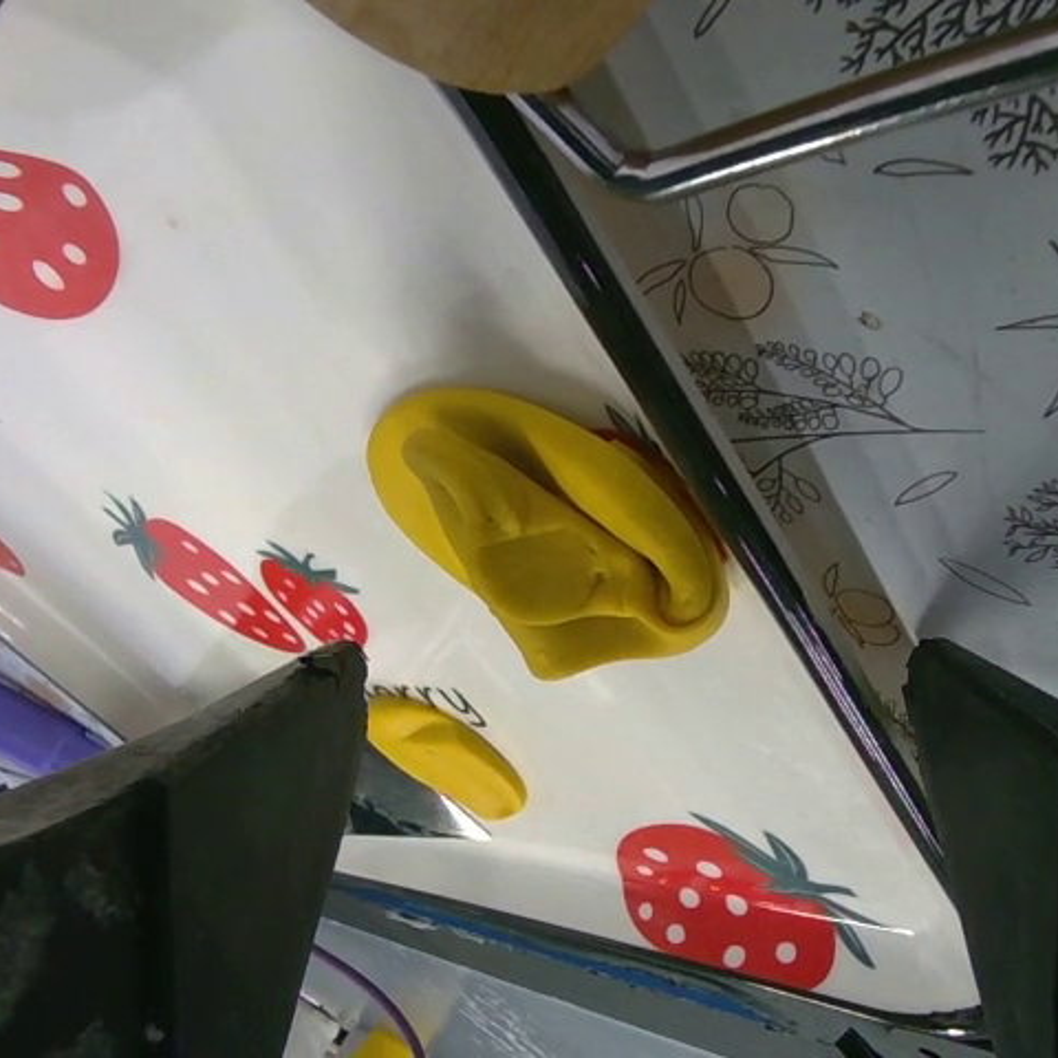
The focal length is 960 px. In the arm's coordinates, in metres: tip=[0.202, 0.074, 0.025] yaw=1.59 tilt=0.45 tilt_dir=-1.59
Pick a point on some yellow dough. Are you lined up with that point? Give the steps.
Yellow dough: at (545, 516)
Going straight down, the gripper lands at: (642, 646)
Gap right in the picture ≈ -0.017 m
Gap up in the picture ≈ 0.020 m
Picture right, in the arm's axes = (cos(yaw), sin(yaw)) = (cos(1.59), sin(1.59)) = (-0.019, 1.000)
Picture up, in the arm's axes = (-sin(yaw), cos(yaw)) = (-1.000, -0.019)
Move = gap right × picture right + gap up × picture up = -0.017 × (-0.019, 1.000) + 0.020 × (-1.000, -0.019) = (-0.020, -0.017) m
Goal = tip + move = (0.202, 0.074) + (-0.020, -0.017) = (0.182, 0.057) m
Length of the move = √((-0.020)² + (-0.017)²) = 0.026 m
Lined up (within 0.02 m)? 0.026 ≥ 0.02, so no
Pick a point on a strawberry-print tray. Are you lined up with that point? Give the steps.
Strawberry-print tray: at (168, 247)
Going straight down, the gripper lands at: (642, 646)
Gap right in the picture ≈ -0.098 m
Gap up in the picture ≈ 0.036 m
Picture right, in the arm's axes = (cos(yaw), sin(yaw)) = (cos(1.59), sin(1.59)) = (-0.019, 1.000)
Picture up, in the arm's axes = (-sin(yaw), cos(yaw)) = (-1.000, -0.019)
Move = gap right × picture right + gap up × picture up = -0.098 × (-0.019, 1.000) + 0.036 × (-1.000, -0.019) = (-0.034, -0.099) m
Goal = tip + move = (0.202, 0.074) + (-0.034, -0.099) = (0.168, -0.025) m
Length of the move = √((-0.034)² + (-0.099)²) = 0.105 m
Lined up (within 0.02 m)? 0.105 ≥ 0.02, so no
